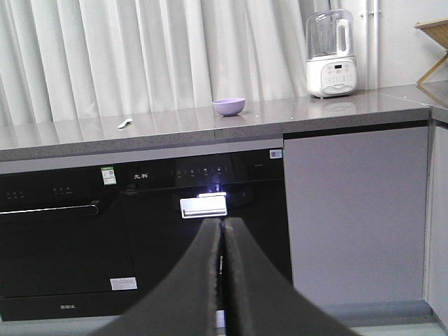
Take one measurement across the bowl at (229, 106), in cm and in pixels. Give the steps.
Actual size ≈ 11.4 cm
Endpoints: (214, 109), (243, 105)
Size in the image = √((243 − 214)² + (109 − 105)²) = 29 px
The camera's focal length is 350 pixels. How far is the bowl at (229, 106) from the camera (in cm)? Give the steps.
Depth = focal length × actual size ÷ size in the image = 350 × 11.4 ÷ 29 = 137.6 cm
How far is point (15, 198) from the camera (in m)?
1.27
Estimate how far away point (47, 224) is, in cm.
128.9
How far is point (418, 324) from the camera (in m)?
1.31
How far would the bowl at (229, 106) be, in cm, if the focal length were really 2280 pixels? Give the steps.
Depth = focal length × actual size ÷ size in the image = 2280 × 11.4 ÷ 29 = 896.3 cm
